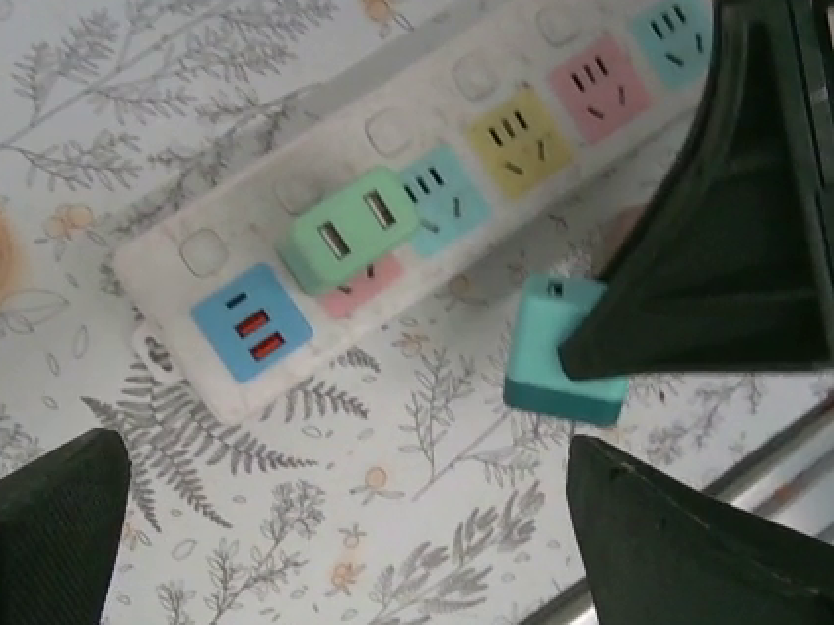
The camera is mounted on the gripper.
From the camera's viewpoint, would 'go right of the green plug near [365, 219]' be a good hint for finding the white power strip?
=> yes
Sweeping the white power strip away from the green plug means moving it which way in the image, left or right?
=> right
